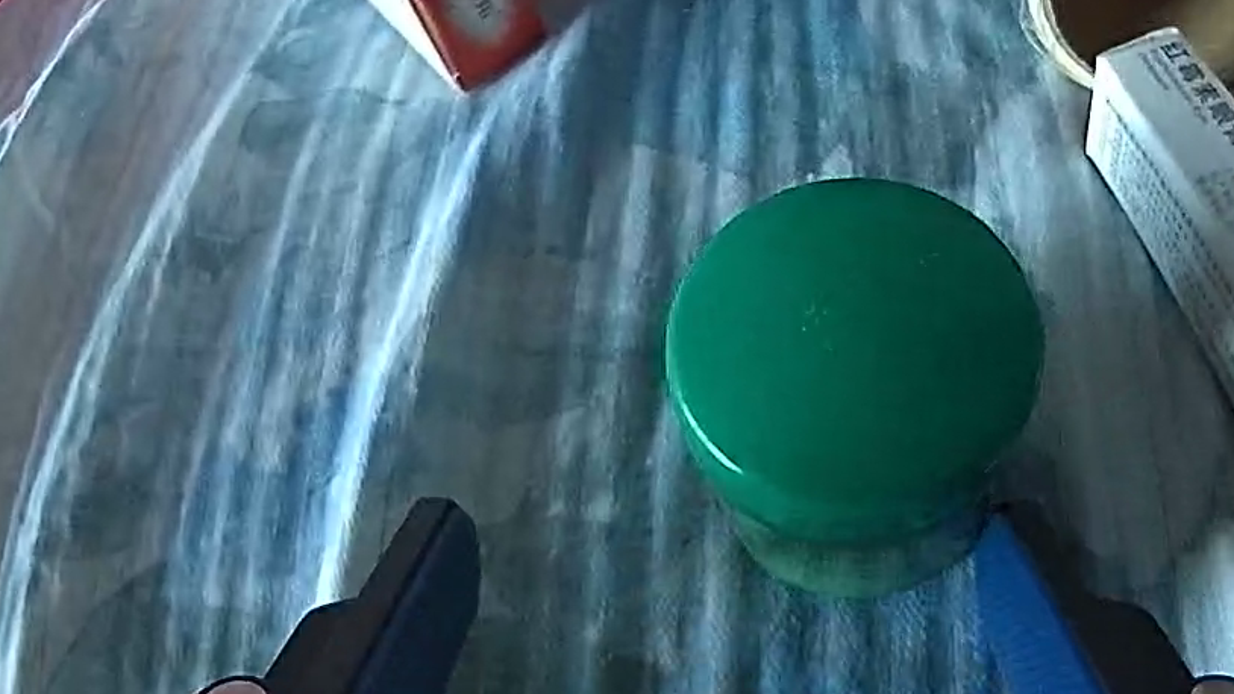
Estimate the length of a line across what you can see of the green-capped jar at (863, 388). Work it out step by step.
Real span ≈ 3.7 cm
Endpoints: (673, 305), (1003, 450)
Apparent span = √((1003 - 673)² + (450 - 305)²) = 360 px
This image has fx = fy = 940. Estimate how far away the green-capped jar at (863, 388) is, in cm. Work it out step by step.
Depth = focal length · real span / apparent span = 940 · 3.7 / 360 = 9.7 cm
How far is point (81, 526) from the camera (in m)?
0.139
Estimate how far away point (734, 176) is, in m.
0.164
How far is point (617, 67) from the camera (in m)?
0.182
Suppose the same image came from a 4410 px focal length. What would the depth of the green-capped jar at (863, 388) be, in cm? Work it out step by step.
Depth = focal length · real span / apparent span = 4410 · 3.7 / 360 = 45.3 cm
